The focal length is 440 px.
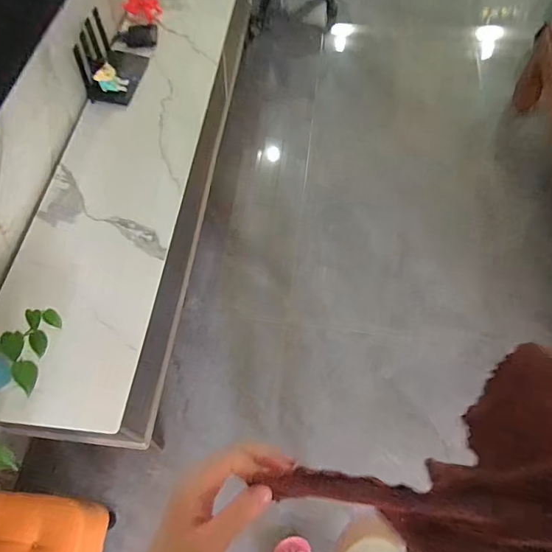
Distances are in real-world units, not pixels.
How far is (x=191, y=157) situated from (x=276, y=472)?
115.0 centimetres

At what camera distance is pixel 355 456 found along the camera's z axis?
1356 mm

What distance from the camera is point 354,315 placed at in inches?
61.42

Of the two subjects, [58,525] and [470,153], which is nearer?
[58,525]

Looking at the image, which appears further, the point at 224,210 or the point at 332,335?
the point at 224,210

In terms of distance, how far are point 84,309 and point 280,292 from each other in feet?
2.28

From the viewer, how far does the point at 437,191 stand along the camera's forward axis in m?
1.68

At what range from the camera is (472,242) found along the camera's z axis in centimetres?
164.9

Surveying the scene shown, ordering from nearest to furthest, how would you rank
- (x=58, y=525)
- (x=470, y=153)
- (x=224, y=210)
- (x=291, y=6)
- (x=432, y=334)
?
(x=58, y=525) → (x=432, y=334) → (x=224, y=210) → (x=470, y=153) → (x=291, y=6)

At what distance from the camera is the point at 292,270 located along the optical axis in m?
1.62

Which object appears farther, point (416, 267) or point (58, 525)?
point (416, 267)

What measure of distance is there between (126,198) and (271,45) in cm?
152.8

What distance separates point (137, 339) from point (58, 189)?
54.9 centimetres

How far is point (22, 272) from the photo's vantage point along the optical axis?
3.724 ft

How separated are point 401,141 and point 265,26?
36.05 inches

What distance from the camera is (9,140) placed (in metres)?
1.13

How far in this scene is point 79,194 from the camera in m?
1.28

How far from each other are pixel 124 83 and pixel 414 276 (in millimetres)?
1215

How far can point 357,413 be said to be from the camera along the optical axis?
4.629ft

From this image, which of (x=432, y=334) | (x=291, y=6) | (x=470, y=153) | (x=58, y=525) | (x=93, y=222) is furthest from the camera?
(x=291, y=6)

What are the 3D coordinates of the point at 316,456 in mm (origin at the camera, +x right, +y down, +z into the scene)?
(124, 551, 1341)

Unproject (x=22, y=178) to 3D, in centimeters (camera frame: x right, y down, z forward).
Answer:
(-69.3, -26.6, 120.5)

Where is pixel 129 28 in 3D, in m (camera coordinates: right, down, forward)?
(-0.537, -0.907, 1.623)
